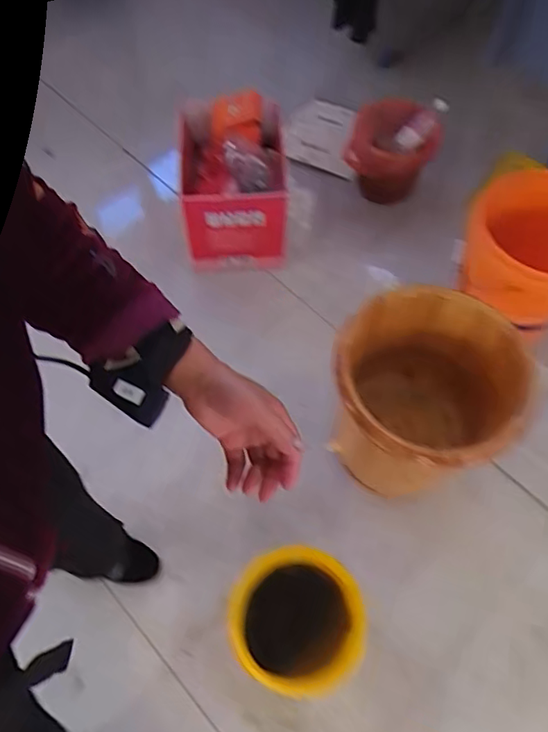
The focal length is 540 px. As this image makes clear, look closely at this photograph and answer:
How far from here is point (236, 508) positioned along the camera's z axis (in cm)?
118.7

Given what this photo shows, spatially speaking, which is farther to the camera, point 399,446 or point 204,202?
point 204,202

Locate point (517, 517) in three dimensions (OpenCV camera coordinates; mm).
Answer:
(529, 329, 1182)

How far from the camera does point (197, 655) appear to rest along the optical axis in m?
1.090

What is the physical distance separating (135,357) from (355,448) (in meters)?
0.805

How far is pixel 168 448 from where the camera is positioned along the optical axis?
3.934 feet

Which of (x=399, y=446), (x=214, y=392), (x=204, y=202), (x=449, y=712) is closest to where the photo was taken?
(x=214, y=392)

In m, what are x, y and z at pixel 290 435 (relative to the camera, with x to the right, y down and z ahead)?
(0.014, 0.060, 0.474)

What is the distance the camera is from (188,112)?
58.97 inches

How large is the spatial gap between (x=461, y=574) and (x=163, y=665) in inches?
24.94

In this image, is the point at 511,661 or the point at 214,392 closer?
the point at 214,392

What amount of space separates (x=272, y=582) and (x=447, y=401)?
1.629 feet

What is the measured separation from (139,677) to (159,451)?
442 millimetres

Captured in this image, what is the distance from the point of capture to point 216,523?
118.2 cm

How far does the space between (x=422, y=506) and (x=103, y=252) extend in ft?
3.114

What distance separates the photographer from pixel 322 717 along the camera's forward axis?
3.334ft

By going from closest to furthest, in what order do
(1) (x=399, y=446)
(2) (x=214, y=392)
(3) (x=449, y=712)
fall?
(2) (x=214, y=392) → (1) (x=399, y=446) → (3) (x=449, y=712)

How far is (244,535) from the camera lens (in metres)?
1.174

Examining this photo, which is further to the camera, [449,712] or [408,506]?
[408,506]

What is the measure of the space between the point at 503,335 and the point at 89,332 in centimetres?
74.2

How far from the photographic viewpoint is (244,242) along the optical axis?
1463 millimetres

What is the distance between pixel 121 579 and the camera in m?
1.134

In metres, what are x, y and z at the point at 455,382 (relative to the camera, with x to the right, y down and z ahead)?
(0.356, 0.032, 1.069)
